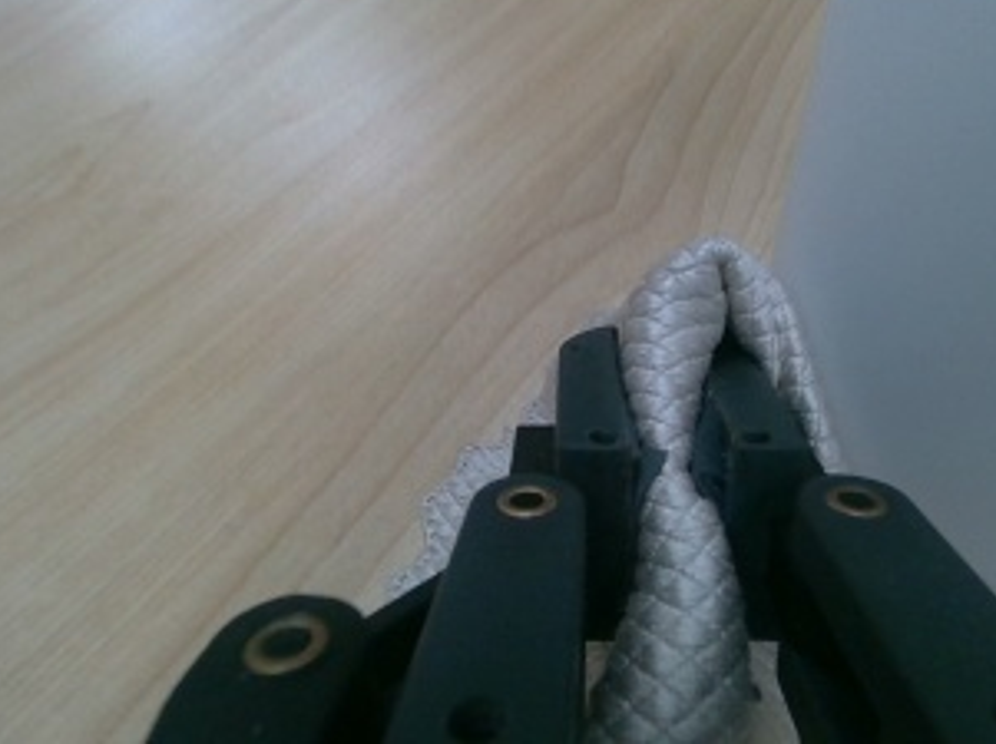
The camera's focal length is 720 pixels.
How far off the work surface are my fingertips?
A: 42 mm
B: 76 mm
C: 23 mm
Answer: A
